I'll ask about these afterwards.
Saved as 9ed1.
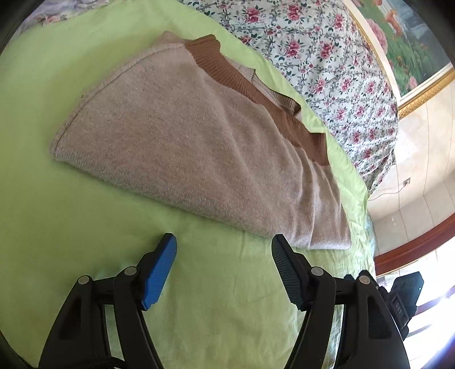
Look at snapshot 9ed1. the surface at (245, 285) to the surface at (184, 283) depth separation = 3.1 centimeters
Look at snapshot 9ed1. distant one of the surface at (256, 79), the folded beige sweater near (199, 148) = The surface at (256, 79)
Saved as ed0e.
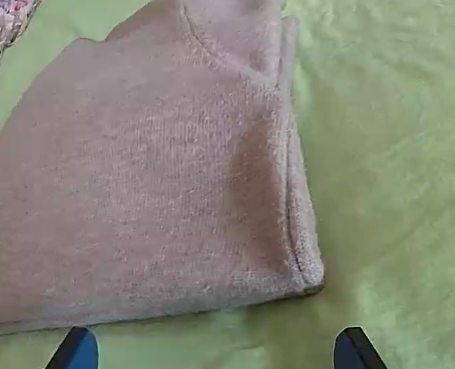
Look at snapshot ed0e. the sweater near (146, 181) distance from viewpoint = 19.2 centimeters
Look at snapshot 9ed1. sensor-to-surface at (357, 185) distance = 62.8 centimeters
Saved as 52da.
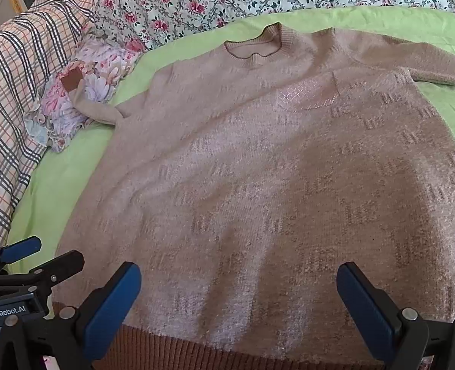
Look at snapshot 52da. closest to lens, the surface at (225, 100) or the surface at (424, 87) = The surface at (424, 87)
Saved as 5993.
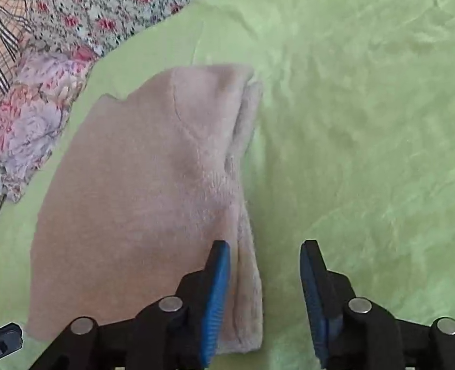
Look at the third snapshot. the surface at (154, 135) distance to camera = 33.8 centimeters
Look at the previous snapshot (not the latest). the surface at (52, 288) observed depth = 21.7 centimeters
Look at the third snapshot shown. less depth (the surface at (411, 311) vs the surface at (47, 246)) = The surface at (411, 311)
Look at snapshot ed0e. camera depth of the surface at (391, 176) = 17.2 centimeters
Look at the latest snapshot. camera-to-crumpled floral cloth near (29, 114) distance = 61.8 centimeters
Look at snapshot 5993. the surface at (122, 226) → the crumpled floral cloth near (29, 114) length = 63.0 centimeters
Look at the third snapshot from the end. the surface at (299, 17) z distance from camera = 35.4 centimeters
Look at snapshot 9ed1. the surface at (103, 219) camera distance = 8.8 centimeters
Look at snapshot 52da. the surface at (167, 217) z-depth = 22.0 centimeters
